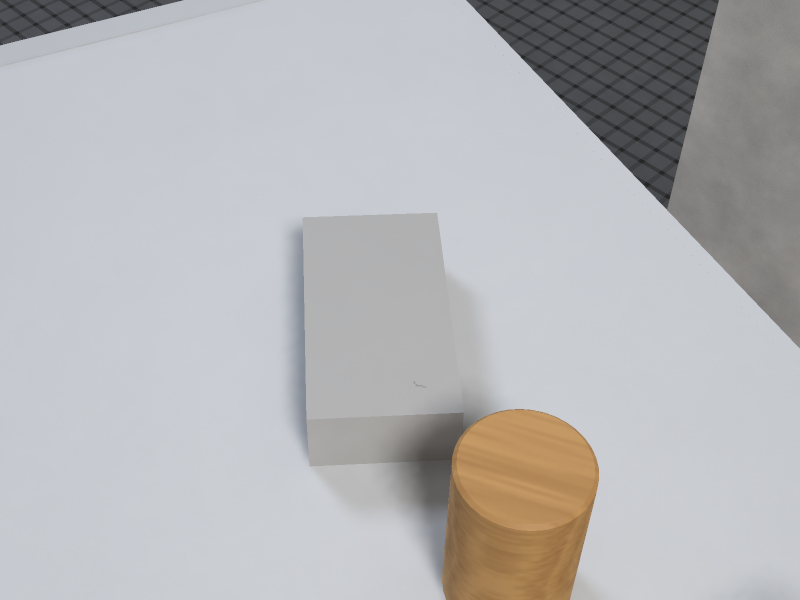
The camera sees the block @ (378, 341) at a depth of 238 millimetres.
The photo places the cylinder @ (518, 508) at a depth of 185 millimetres.
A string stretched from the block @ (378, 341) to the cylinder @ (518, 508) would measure 63 millimetres.
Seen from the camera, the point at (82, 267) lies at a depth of 272 millimetres.
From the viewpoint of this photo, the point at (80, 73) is 323 millimetres away.
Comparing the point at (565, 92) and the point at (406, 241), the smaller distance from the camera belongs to the point at (406, 241).
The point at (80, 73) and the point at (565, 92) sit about 2001 millimetres from each other.
